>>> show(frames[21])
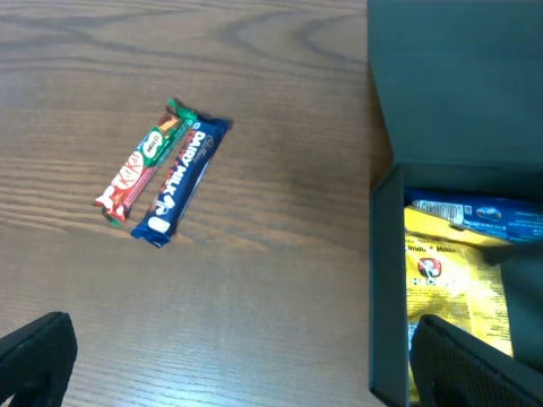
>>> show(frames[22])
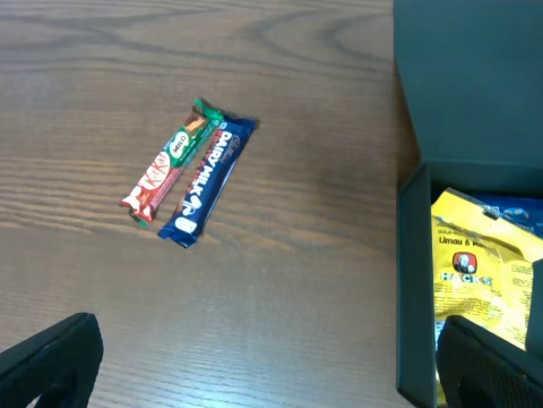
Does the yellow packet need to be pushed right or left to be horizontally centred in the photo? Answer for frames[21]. Left.
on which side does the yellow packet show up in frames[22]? Right.
